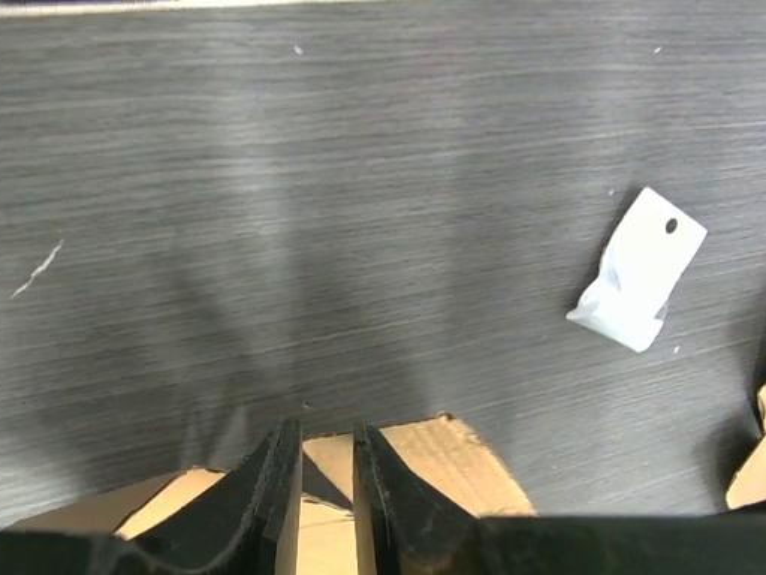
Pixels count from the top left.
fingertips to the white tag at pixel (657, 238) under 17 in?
Yes.
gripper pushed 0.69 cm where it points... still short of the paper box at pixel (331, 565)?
Yes.
